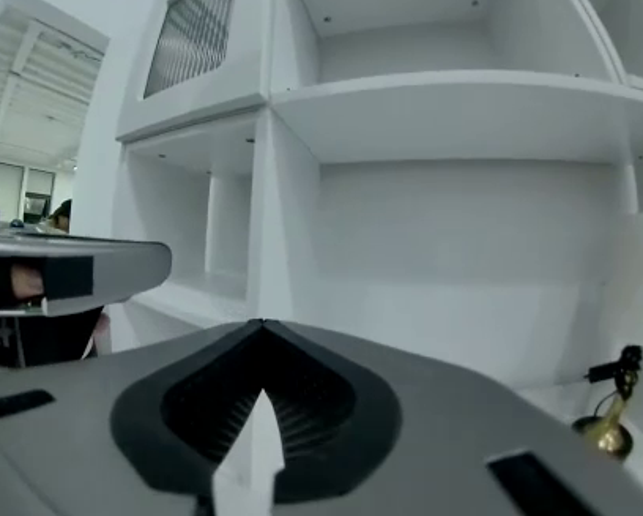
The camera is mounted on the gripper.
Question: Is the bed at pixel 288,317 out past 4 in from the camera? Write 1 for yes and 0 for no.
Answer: can't see any bed

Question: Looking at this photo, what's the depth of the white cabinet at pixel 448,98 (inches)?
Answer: 7.9

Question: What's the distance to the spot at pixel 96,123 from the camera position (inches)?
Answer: 28.5

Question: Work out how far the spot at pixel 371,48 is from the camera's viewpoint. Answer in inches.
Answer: 15.5

